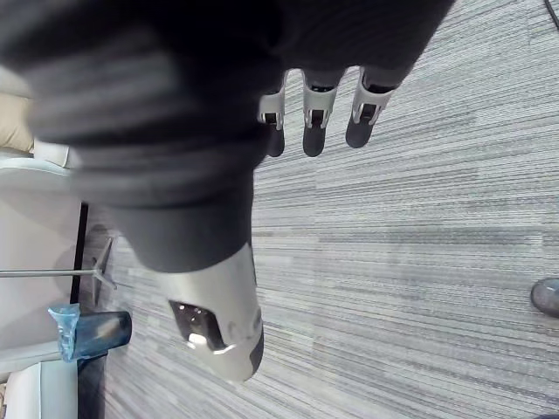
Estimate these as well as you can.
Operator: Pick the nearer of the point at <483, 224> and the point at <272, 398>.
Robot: The point at <483, 224>
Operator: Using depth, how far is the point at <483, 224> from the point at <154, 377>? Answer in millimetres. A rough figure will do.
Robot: 1305 mm
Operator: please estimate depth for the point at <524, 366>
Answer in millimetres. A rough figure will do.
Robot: 435 mm
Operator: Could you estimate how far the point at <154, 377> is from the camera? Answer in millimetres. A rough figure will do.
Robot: 1138 mm
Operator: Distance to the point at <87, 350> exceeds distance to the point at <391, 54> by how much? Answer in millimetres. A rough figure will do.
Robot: 1175 mm
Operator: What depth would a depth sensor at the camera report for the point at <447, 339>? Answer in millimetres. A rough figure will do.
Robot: 510 mm
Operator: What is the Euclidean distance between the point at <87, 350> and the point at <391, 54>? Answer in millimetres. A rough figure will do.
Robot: 1625 mm
